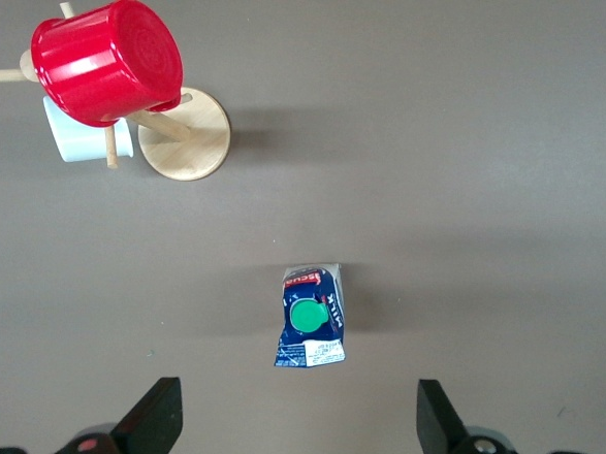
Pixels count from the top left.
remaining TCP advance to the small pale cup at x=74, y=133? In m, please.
Around 0.239 metres.
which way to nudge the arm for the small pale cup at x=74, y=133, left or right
Left.
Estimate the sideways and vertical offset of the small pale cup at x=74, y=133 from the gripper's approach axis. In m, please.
Left by 0.235 metres / up by 0.158 metres.
